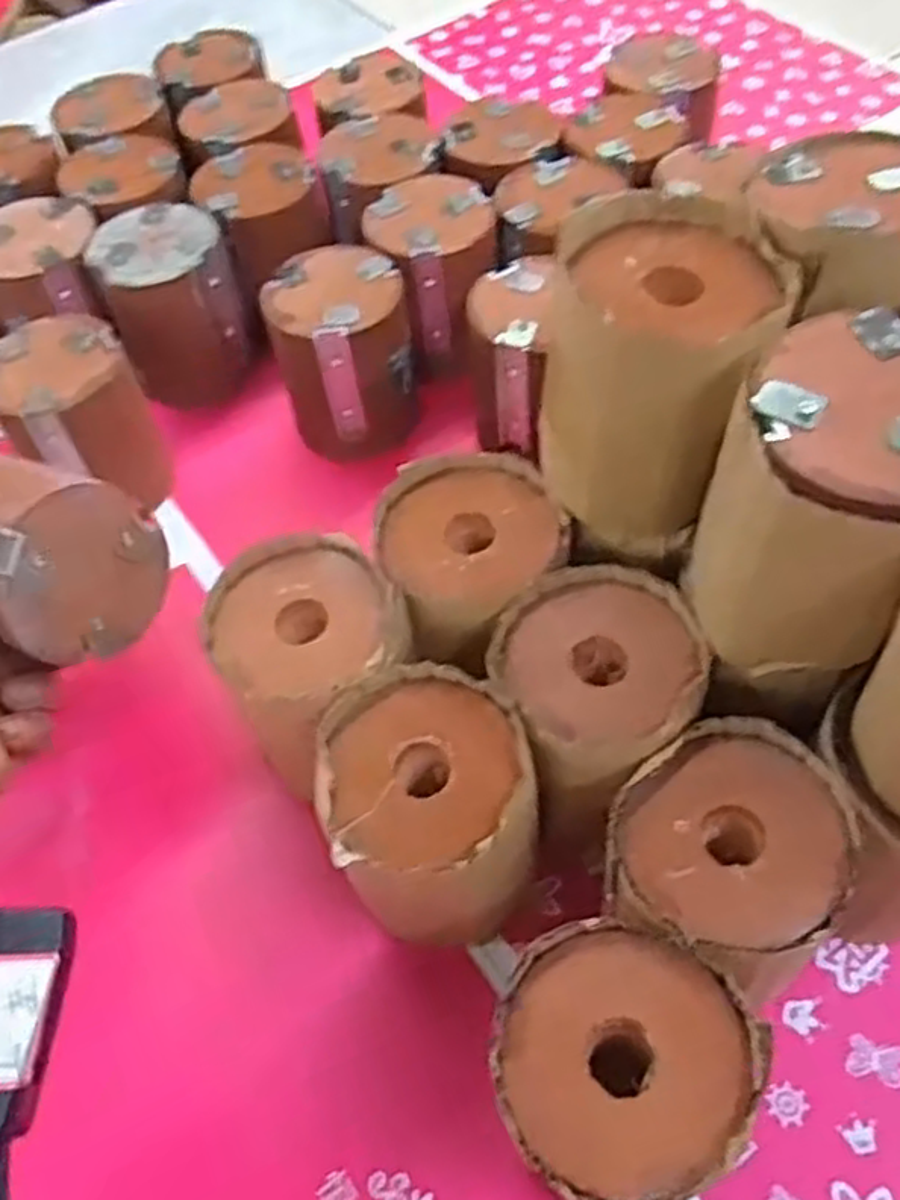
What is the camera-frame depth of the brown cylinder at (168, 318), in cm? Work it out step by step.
Edges: (133, 208), (224, 404)
Real size across the view ~ 13.8 cm
Size in the image = sqrt((224 - 133)**2 + (404 - 208)**2) = 216 px
Focal length ~ 960 px
Distance from the camera = focal length * real size / size in the image = 960 * 13.8 / 216 = 61.3 cm
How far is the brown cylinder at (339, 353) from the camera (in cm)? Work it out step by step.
Edges: (338, 244), (338, 461)
Real size across the view ~ 12.9 cm
Size in the image = 461 - 244 = 217 px
Distance from the camera = focal length * real size / size in the image = 960 * 12.9 / 217 = 57.1 cm
